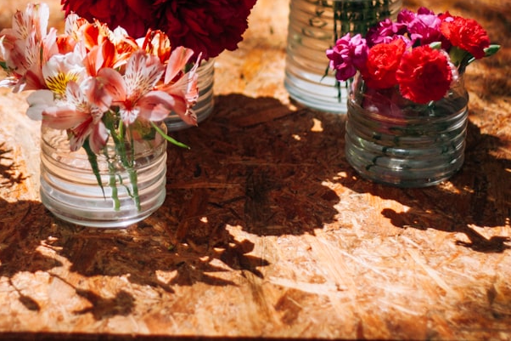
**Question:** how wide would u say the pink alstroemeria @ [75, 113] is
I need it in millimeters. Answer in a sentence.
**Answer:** The real width of the pink alstroemeria @ [75, 113] is roughly 58 mm.

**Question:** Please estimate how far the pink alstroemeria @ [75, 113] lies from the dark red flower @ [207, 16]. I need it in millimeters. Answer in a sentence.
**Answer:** The direct distance between the pink alstroemeria @ [75, 113] and the dark red flower @ [207, 16] works out to 125 mm.

